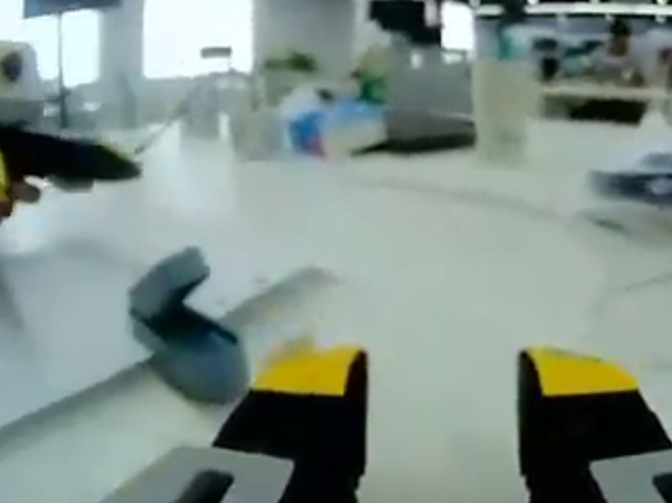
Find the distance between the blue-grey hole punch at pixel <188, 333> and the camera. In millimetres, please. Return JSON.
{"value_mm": 169}
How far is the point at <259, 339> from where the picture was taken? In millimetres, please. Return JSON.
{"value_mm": 204}
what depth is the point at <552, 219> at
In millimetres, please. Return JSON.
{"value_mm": 315}
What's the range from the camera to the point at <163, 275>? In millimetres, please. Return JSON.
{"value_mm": 162}
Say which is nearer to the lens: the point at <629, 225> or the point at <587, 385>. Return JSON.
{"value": "point at <587, 385>"}
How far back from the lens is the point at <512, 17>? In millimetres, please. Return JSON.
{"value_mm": 4032}
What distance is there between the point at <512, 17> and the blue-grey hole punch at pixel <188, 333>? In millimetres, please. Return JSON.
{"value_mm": 5023}
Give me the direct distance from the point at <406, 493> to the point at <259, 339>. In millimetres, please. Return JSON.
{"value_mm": 106}
